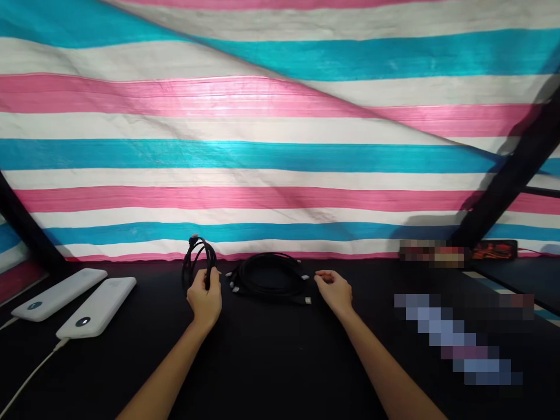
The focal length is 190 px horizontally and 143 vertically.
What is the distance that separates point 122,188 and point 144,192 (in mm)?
51

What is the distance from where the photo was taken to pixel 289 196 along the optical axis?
46.2 cm

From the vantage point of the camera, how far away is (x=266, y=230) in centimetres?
51.0

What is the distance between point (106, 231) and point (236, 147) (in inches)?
17.49

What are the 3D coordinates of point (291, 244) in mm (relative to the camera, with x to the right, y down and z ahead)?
(31, 130, 547)

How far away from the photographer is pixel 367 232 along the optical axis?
57.3 cm

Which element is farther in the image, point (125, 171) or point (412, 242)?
point (412, 242)

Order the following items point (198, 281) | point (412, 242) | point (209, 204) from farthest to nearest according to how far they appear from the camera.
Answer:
point (412, 242) → point (209, 204) → point (198, 281)

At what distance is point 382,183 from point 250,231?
35.1cm

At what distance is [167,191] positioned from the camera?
39.3cm

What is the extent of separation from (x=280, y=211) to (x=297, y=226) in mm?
83

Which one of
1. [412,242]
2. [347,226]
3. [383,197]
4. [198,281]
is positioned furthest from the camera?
[412,242]

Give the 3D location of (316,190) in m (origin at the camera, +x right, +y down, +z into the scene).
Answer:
(0.084, -0.062, 0.462)

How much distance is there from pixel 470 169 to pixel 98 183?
83.6cm

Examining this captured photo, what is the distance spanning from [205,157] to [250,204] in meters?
0.175

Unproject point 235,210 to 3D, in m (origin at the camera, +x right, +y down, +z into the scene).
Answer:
(-0.111, 0.003, 0.453)

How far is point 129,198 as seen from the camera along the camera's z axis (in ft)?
1.280

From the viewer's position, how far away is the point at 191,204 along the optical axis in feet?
1.391

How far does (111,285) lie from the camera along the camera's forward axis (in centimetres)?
36.3

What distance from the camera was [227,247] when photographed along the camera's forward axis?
51.0 centimetres

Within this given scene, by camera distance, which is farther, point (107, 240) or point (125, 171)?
point (107, 240)

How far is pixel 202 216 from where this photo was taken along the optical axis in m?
0.445

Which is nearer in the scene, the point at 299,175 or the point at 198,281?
the point at 198,281
